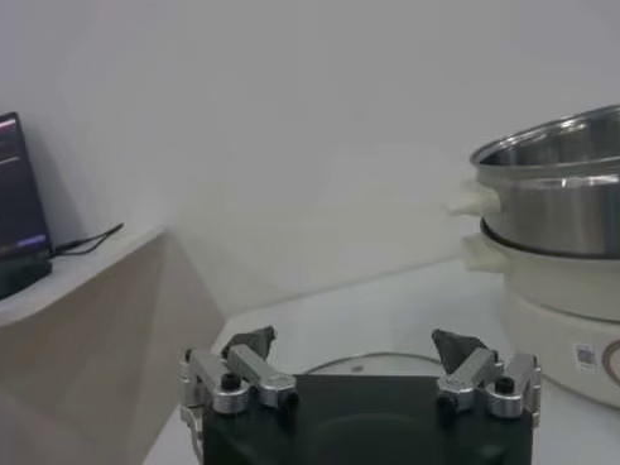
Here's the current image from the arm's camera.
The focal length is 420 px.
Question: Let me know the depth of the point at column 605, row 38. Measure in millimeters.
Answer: 612 mm

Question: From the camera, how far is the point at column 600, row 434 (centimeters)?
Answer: 32.7 cm

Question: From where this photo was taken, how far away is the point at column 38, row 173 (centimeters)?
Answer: 79.0 cm

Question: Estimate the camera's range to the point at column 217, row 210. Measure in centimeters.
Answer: 76.8 cm

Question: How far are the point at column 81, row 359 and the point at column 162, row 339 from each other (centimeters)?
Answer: 18.4 cm

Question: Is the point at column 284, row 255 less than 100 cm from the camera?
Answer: yes

